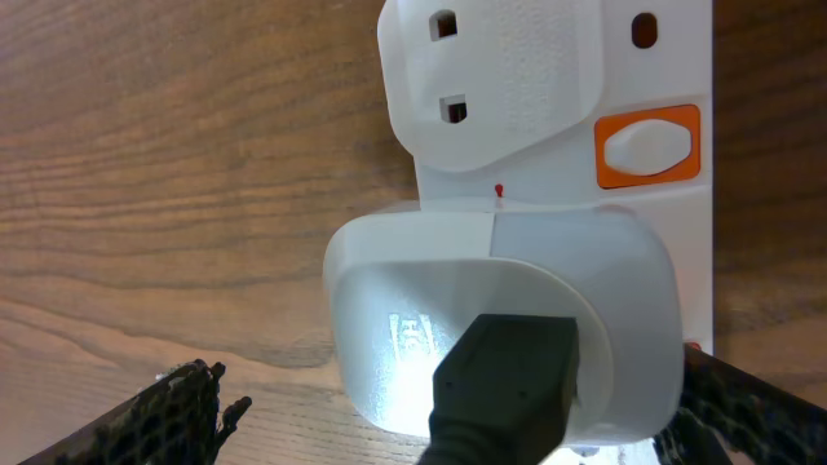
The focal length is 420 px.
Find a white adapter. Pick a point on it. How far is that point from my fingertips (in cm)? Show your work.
Where the fingertips would meet: at (408, 384), depth ≈ 9.5 cm
White adapter: at (549, 91), depth ≈ 8.7 cm
Ahead = object depth - fingertip depth = 8.7 - 9.5 = -0.8 cm
Right of the fingertips ≈ 2.9 cm
Down from the fingertips ≈ -6.4 cm
Straight-line distance = sqrt(ahead^2 + right^2 + down^2) = sqrt((-0.8)^2 + 2.9^2 + (-6.4)^2) = 7.1 cm
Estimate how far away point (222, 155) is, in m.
0.162
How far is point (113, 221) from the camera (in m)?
0.198
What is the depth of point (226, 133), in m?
0.159
